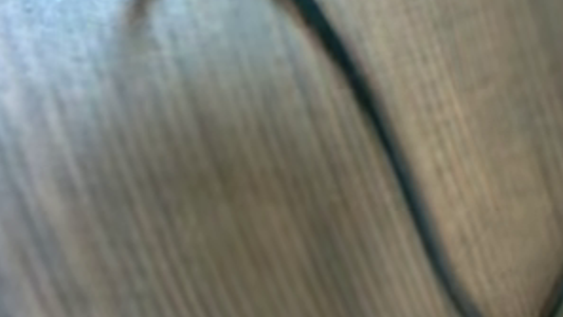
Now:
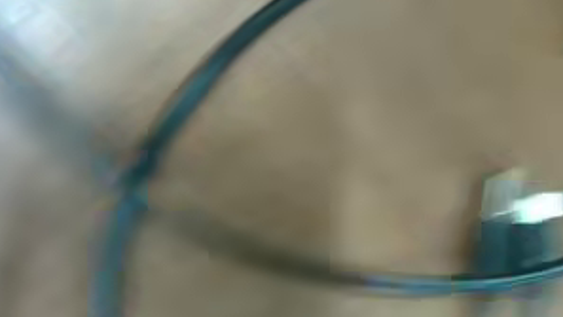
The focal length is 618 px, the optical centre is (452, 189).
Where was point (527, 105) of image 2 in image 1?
out of view
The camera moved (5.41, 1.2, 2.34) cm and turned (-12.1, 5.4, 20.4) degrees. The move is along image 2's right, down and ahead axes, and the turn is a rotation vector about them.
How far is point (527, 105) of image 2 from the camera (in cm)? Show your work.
Same point in image 1: out of view, so can't triangulate
Estimated depth ≈ 17.3 cm
